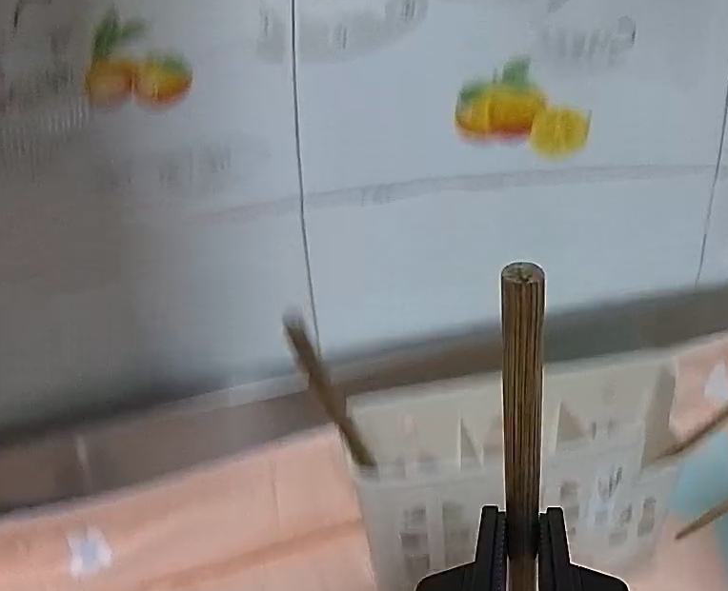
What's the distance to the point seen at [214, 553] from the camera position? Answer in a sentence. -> The camera is 37.7 centimetres from the point seen at [214, 553].
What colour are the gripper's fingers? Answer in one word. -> Black
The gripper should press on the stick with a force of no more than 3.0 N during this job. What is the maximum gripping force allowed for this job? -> 3.0 N
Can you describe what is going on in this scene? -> A gripper is holding a brown wooden stick upright in front of a pale plastic basket. Other thin sticks are near the basket, which sits on a peach surface. Behind it is a pale wall decorated with pictures of fruit.
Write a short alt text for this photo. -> A gripper holds a wooden stick in front of a plastic basket and a fruit-patterned wall.
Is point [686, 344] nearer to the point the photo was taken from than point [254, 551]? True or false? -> False
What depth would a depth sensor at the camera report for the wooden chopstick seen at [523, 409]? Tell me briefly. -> Estimated at 10.4 centimetres.
